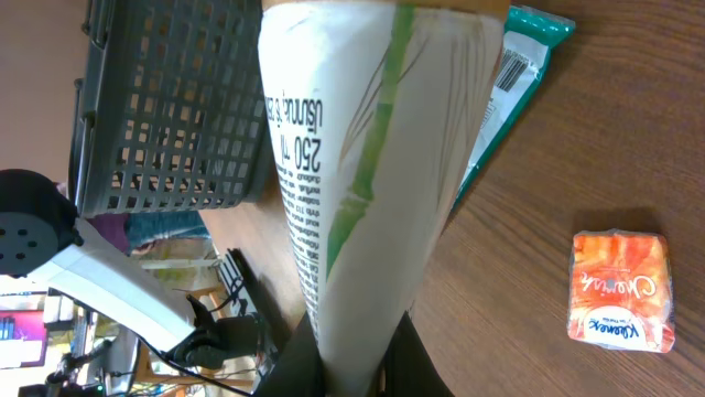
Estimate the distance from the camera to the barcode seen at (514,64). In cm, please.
31.0 centimetres
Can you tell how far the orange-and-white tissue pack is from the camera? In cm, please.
23.2 centimetres
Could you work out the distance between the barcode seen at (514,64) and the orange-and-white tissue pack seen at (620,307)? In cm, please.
20.6 centimetres
